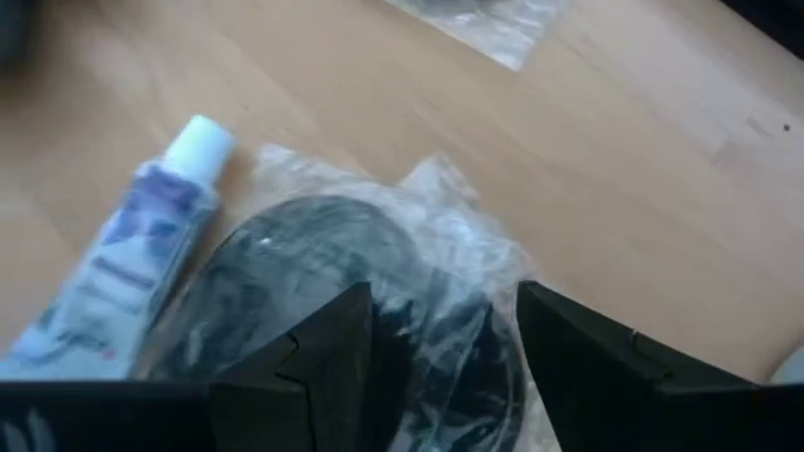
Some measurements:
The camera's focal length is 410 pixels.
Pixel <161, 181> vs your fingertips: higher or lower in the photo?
higher

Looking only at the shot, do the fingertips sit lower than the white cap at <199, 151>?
yes

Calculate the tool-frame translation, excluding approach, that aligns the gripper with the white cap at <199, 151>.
left 8.0 cm; up 3.2 cm

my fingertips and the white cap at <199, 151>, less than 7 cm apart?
no

